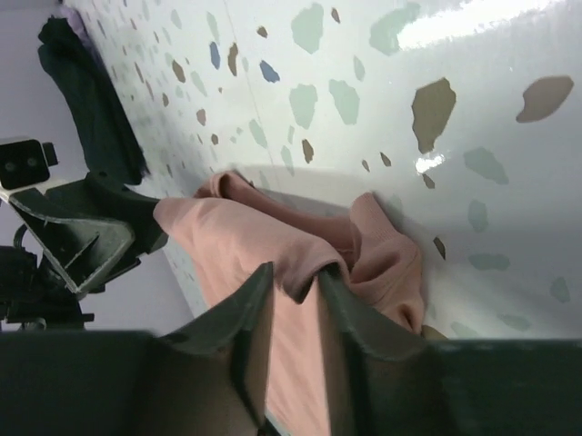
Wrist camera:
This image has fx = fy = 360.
1. Guess how far the spot at pixel <324, 42> is from the lens. Reply in plain English.
Seen from the camera, the spot at pixel <324, 42> lies at a depth of 5.4 in.
2. Kindly provide the distance between the spot at pixel <531, 74> and the spot at pixel <539, 287>. Reply in plain English.
The direct distance between the spot at pixel <531, 74> and the spot at pixel <539, 287> works out to 2.5 in.
3. nearer the camera? the spot at pixel <539, 287> or the spot at pixel <333, 183>
Reply in plain English.
Between the spot at pixel <539, 287> and the spot at pixel <333, 183>, the one closer to the camera is the spot at pixel <539, 287>.
4. the camera and the spot at pixel <355, 64> less than 2.7 in apart? Write 1 for yes and 0 for no.
0
5. depth of the spot at pixel <531, 74>
Reply in plain English.
Seen from the camera, the spot at pixel <531, 74> lies at a depth of 3.4 in.
6. From this vantage point, how far off is the spot at pixel <288, 327>? Reply in plain English.
The spot at pixel <288, 327> appears at a camera distance of 7.9 in.
7. What depth does the camera see the spot at pixel <462, 117> at? Reply in plain English.
From the lens, the spot at pixel <462, 117> is about 4.1 in away.
